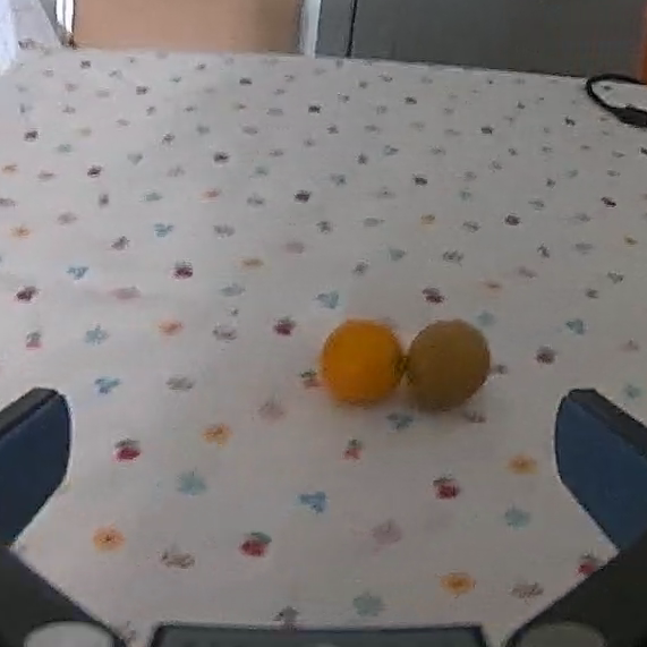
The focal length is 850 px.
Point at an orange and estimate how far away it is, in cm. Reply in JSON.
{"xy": [360, 360], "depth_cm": 24.1}
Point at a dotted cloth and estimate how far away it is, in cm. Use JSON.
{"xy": [146, 237], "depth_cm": 31.3}
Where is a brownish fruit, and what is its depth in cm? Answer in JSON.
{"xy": [449, 360], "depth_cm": 24.4}
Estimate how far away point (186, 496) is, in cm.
21.2
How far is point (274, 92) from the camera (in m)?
0.441
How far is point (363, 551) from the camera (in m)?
0.203
